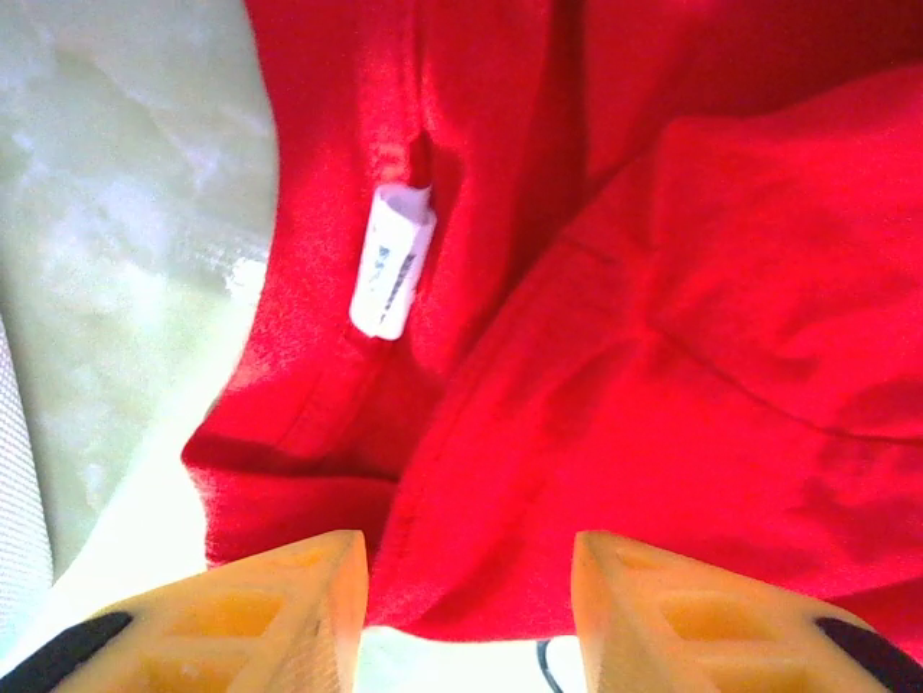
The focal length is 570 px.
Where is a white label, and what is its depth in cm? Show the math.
Location: (392, 267)
Opposite edges: (377, 337), (408, 188)
Apparent span = sqrt((408 - 377)^2 + (337 - 188)^2) = 152 px
True span: about 3.3 cm
Distance = focal length * true span / apparent span = 570 * 3.3 / 152 = 12.4 cm
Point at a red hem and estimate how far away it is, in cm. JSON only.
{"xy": [476, 578], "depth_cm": 14.8}
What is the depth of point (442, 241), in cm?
11.4
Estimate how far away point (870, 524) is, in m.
0.14
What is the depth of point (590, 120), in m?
0.11
